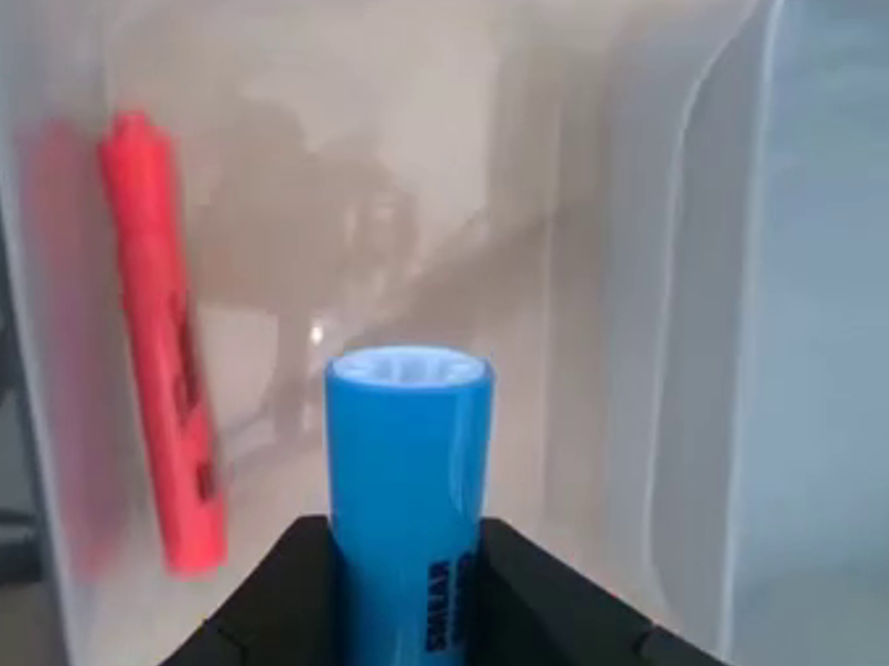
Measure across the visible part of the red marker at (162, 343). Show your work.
Real span ≈ 12.1 cm
Edges: (131, 114), (194, 574)
Apparent span = √((194 − 131)² + (574 − 114)²) = 464 px
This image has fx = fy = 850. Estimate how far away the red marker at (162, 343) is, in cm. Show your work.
Distance from the camera = focal length × real span ÷ apparent span = 850 × 12.1 ÷ 464 = 22.2 cm
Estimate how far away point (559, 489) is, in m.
0.266
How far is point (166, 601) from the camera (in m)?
0.262
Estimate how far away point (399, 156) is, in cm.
22.8
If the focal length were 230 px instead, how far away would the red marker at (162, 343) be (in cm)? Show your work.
Distance from the camera = focal length × real span ÷ apparent span = 230 × 12.1 ÷ 464 = 6.0 cm
